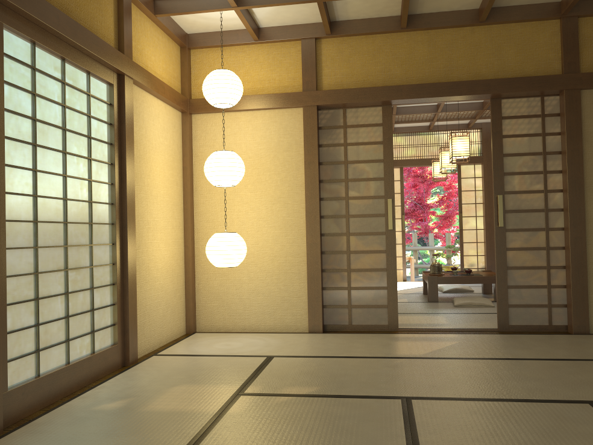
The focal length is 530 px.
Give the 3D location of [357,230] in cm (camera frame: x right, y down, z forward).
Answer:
(61, 8, 534)

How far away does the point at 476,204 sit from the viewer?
10298 mm

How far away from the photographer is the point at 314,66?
5.26 meters

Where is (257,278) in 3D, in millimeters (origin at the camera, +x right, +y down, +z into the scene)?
(-390, 559, 5359)

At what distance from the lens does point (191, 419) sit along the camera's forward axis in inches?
111

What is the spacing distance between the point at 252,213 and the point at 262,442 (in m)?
3.13

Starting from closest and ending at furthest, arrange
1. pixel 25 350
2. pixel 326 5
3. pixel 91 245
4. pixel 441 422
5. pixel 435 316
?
pixel 441 422 < pixel 25 350 < pixel 91 245 < pixel 326 5 < pixel 435 316

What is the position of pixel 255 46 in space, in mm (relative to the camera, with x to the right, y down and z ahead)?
(-412, -1784, 5409)

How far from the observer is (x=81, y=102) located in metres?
3.63

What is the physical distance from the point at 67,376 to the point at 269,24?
3.68 m

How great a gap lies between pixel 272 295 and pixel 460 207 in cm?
614

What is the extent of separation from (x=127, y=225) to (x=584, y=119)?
13.6 feet

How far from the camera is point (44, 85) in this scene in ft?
10.6

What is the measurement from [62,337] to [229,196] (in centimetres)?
243

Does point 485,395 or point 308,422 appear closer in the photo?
point 308,422

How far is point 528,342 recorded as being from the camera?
452 centimetres

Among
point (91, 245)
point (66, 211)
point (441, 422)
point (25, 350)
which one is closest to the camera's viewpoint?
point (441, 422)

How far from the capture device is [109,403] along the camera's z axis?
3.11 m

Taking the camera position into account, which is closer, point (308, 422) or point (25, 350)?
point (308, 422)

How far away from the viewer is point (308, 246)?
17.2 ft

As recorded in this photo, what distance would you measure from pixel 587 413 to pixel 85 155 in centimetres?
340

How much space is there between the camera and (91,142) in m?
3.72
